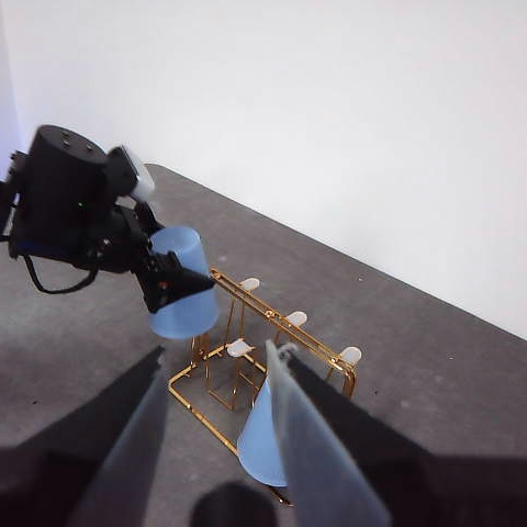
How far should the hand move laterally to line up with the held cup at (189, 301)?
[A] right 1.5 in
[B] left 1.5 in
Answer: B
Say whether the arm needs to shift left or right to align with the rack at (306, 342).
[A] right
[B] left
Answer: A
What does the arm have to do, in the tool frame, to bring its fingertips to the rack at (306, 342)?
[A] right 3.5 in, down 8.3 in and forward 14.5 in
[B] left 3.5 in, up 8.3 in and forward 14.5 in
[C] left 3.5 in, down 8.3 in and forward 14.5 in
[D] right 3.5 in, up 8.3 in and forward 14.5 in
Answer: A
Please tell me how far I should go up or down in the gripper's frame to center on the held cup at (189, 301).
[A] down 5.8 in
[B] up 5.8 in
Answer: A
